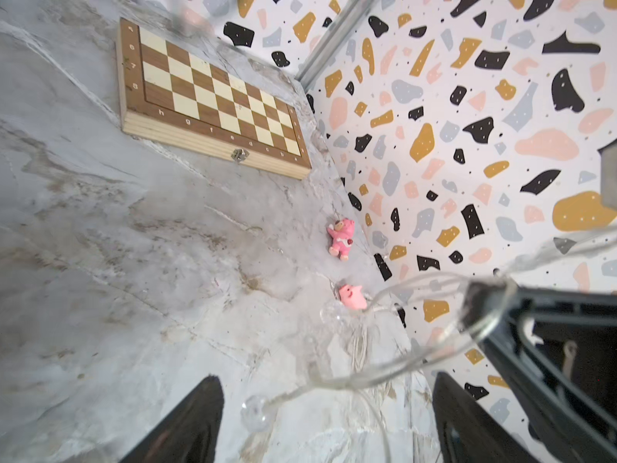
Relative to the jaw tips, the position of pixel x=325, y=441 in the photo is lower.
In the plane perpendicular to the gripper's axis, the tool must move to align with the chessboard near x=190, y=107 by 156 millimeters left and 82 millimeters up.
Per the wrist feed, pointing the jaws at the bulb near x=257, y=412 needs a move down.
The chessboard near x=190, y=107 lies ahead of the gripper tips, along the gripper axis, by 263 millimeters.
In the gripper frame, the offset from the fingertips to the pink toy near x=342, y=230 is 21 millimeters right, 87 millimeters down and 316 millimeters forward.
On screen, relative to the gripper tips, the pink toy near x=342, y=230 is higher.
